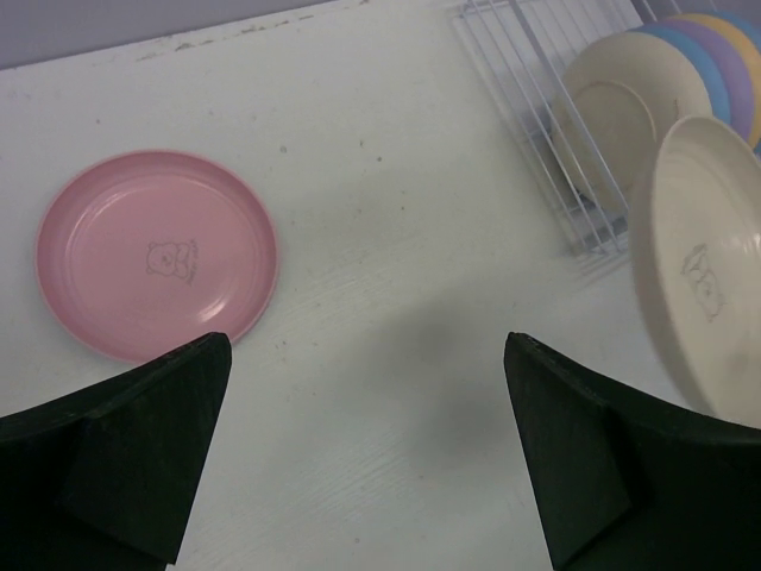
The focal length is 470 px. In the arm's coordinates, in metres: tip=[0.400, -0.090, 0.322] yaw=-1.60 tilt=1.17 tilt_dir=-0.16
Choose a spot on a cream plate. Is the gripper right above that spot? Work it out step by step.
Cream plate: pixel (717, 179)
Spot straight below the gripper: (279, 392)
Offset right in the picture: about 0.279 m
Offset up in the picture: about 0.140 m
Picture right, in the arm's axes = (cos(yaw), sin(yaw)) = (cos(-1.60), sin(-1.60)) = (-0.029, -1.000)
Picture up, in the arm's axes = (-sin(yaw), cos(yaw)) = (1.000, -0.029)
Move = offset right * picture right + offset up * picture up = 0.279 * (-0.029, -1.000) + 0.140 * (1.000, -0.029) = (0.132, -0.283) m
Goal = tip + move = (0.400, -0.090) + (0.132, -0.283) = (0.532, -0.373) m
Length of the move = sqrt(0.132^2 + (-0.283)^2) = 0.312 m
Lined up (within 0.02 m)? 0.312 >= 0.02, so no
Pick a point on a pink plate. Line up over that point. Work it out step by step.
Pink plate: pixel (157, 244)
Spot straight below the gripper: (279, 392)
Offset right in the picture: about -0.122 m
Offset up in the picture: about 0.134 m
Picture right, in the arm's axes = (cos(yaw), sin(yaw)) = (cos(-1.60), sin(-1.60)) = (-0.029, -1.000)
Picture up, in the arm's axes = (-sin(yaw), cos(yaw)) = (1.000, -0.029)
Move = offset right * picture right + offset up * picture up = -0.122 * (-0.029, -1.000) + 0.134 * (1.000, -0.029) = (0.138, 0.118) m
Goal = tip + move = (0.400, -0.090) + (0.138, 0.118) = (0.538, 0.028) m
Length of the move = sqrt(0.138^2 + 0.118^2) = 0.182 m
Lined up already (within 0.02 m)? 0.182 >= 0.02, so no
